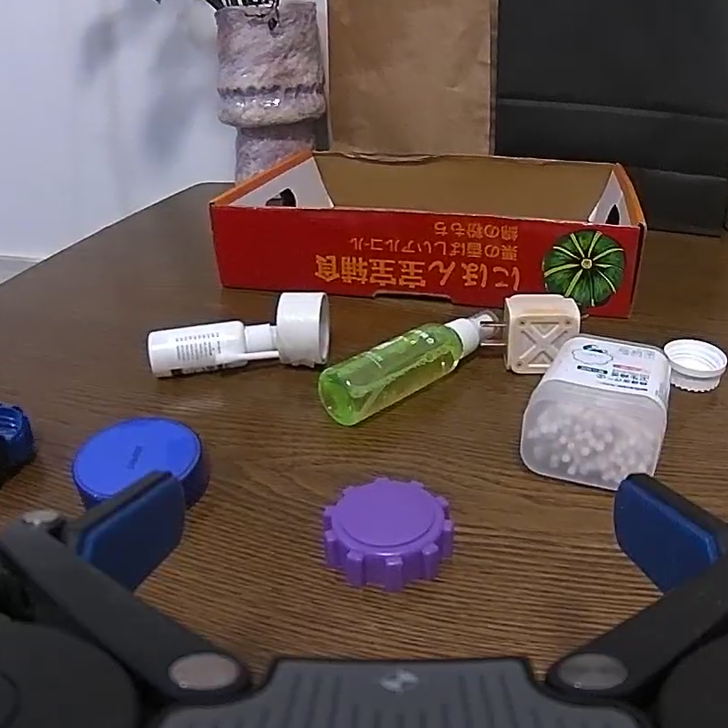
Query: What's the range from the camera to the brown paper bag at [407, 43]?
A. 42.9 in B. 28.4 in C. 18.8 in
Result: B.
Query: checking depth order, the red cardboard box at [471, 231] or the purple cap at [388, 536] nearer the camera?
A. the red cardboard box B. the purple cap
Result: B.
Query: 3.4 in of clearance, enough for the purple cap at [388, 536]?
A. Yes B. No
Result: A.
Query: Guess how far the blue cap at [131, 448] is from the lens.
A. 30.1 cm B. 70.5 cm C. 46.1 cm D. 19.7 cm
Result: A.
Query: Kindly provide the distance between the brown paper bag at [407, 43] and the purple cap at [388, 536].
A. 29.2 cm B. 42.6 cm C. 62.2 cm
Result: C.
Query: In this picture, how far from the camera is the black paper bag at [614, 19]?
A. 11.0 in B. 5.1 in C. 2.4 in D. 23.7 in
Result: D.
